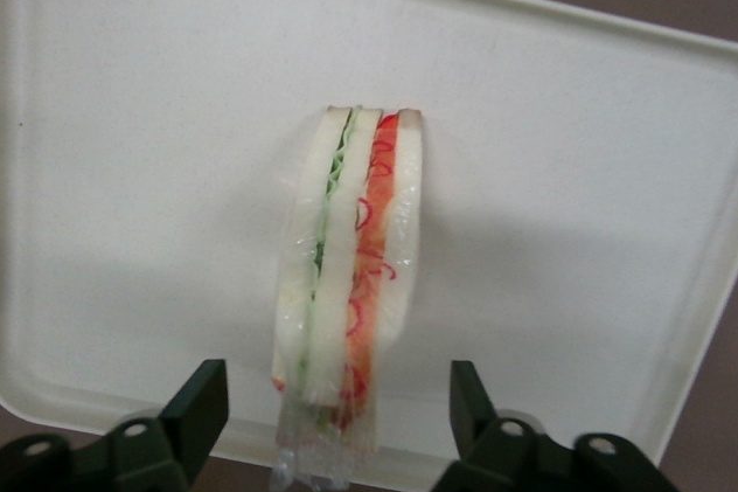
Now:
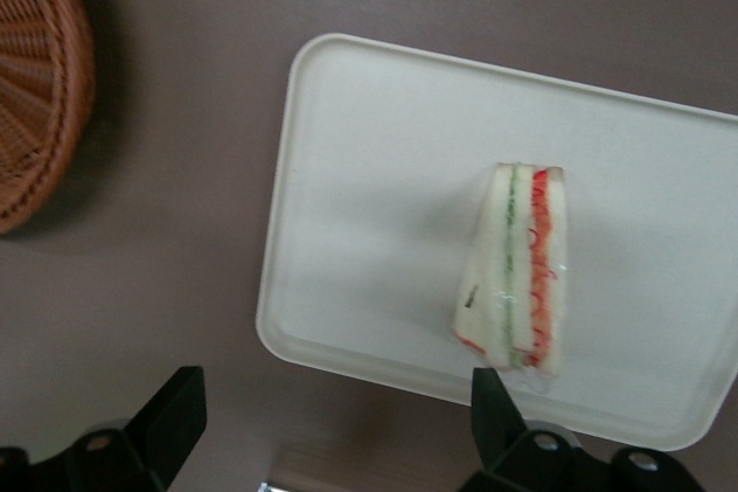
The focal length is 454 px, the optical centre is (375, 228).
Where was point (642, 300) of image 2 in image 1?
[549, 308]
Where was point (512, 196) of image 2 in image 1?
[339, 152]
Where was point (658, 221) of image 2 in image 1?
[563, 191]
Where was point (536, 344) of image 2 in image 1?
[345, 394]
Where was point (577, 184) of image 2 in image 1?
[447, 137]
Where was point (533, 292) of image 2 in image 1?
[351, 301]
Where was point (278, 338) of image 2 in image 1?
[24, 389]
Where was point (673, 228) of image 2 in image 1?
[584, 201]
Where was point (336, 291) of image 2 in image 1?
[108, 312]
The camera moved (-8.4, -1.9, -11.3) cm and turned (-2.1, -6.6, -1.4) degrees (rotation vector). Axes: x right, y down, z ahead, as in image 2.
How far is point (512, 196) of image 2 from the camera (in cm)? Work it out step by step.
In image 1: (339, 152)
Lens distortion: small
Corrected for the turn = (339, 152) rotated by (2.1, 6.6, 1.4) degrees = (393, 135)
Disparity in x = 393 - 512 = -119 px
Pixels from centre = 393 - 375 = 18 px
Depth = (focal length · move right - pixels from centre · move ahead) / disparity = (454 · (-8.4) - 18 · (-11.3)) / (-119) = (-3813.6 - (-203.4)) / (-119) = -3610.2 / (-119) = 30.3 cm
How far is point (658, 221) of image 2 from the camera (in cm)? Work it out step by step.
In image 1: (563, 191)
Lens distortion: small
Corrected for the turn = (563, 191) rotated by (2.1, 6.6, 1.4) degrees = (630, 177)
Disparity in y = 177 - 221 = -44 px
Pixels from centre = 177 - 228 = -51 px
Depth = (focal length · move down - pixels from centre · move ahead) / disparity = (454 · (-1.9) - (-51) · (-11.3)) / (-44) = (-862.6 - 576.3) / (-44) = -1438.9 / (-44) = 32.7 cm
